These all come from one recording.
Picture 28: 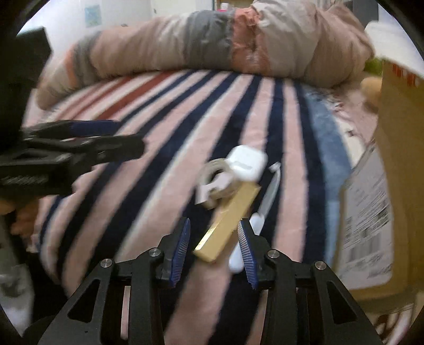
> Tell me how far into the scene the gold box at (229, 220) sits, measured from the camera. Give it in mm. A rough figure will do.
143
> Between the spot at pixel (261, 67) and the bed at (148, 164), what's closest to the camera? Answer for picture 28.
bed at (148, 164)
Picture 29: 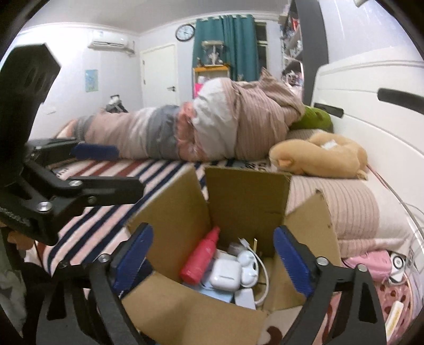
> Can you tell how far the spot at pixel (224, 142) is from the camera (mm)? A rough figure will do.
617
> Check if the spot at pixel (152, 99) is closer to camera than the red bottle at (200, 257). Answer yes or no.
no
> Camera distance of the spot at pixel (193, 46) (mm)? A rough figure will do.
2235
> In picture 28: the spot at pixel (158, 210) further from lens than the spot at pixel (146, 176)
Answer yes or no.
no
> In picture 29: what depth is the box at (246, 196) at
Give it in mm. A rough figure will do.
240
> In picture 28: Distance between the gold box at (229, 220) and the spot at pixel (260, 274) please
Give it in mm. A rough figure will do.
80
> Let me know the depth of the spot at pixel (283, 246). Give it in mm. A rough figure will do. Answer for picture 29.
90
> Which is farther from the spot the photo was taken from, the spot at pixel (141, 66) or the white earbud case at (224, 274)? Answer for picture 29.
spot at pixel (141, 66)
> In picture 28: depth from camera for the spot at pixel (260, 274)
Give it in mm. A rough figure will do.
65
